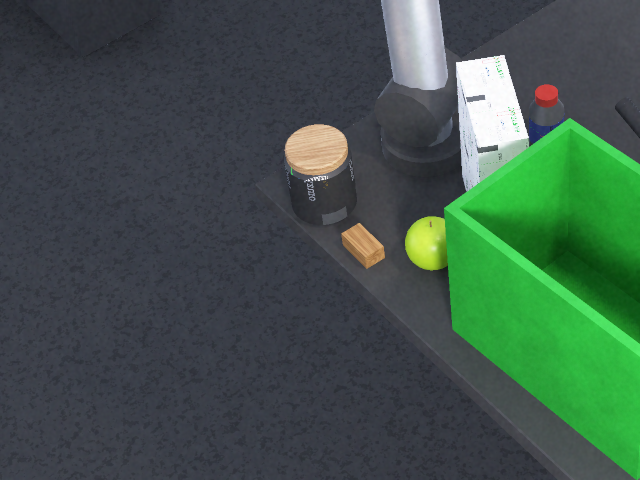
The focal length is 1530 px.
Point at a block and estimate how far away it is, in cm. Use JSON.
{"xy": [363, 245], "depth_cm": 195.3}
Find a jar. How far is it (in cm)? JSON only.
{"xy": [320, 174], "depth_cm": 194.0}
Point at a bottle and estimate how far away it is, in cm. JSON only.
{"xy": [544, 113], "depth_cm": 200.0}
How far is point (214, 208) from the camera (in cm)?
296.2
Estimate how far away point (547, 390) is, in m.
1.761
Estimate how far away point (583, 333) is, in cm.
161.7
